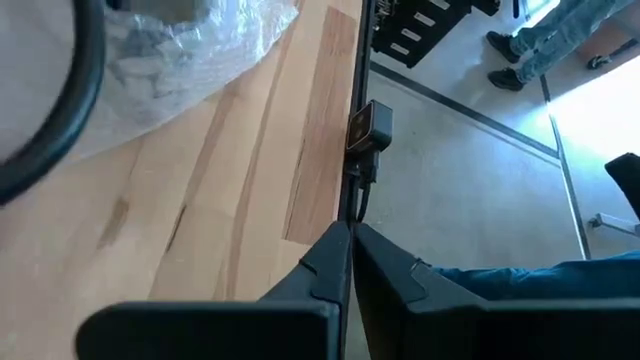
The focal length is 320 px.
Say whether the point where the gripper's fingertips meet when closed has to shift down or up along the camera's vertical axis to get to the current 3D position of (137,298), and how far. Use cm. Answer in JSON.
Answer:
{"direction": "down", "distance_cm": 6.3}

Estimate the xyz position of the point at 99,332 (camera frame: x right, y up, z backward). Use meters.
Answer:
(-0.024, -0.016, -0.035)

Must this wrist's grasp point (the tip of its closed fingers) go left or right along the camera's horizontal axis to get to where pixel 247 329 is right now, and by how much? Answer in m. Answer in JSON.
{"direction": "left", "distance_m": 0.018}

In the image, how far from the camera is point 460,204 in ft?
5.01

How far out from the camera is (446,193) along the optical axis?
4.973 feet

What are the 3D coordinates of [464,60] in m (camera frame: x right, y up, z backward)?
(0.899, 0.776, -2.039)

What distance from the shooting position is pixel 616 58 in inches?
101.12

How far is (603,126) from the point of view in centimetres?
249.4

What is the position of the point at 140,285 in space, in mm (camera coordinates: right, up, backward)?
(-131, -74, -230)

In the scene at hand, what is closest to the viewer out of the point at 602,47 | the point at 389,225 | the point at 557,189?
the point at 389,225

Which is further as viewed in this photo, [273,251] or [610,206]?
[610,206]

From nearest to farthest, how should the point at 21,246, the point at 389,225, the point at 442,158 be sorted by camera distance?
1. the point at 21,246
2. the point at 389,225
3. the point at 442,158

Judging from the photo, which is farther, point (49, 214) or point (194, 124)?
point (194, 124)

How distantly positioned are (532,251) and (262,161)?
68.96 inches

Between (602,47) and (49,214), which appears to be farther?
(602,47)

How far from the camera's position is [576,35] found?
69.96 inches

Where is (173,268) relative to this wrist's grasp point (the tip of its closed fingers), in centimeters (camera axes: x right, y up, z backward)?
(-12.3, -4.6, -13.3)

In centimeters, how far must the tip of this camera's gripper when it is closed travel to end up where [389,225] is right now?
124.6

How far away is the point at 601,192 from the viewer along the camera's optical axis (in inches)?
82.61

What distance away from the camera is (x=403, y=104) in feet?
5.38

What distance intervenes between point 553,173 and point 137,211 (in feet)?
7.60

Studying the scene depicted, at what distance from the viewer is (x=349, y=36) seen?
433mm

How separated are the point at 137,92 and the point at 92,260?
0.14m

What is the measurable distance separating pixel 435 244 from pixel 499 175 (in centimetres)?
66.6

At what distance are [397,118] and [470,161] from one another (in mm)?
462

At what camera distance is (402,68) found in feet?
5.75

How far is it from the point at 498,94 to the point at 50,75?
2290 mm
